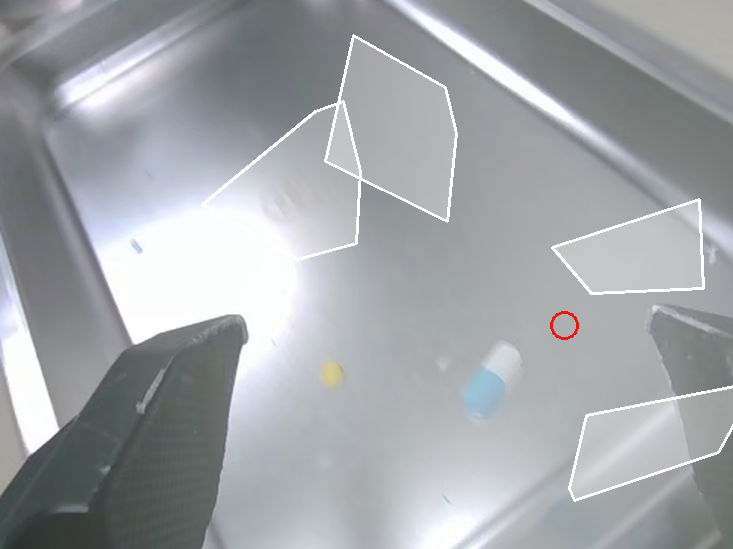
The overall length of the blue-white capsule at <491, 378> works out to 2 centimeters.
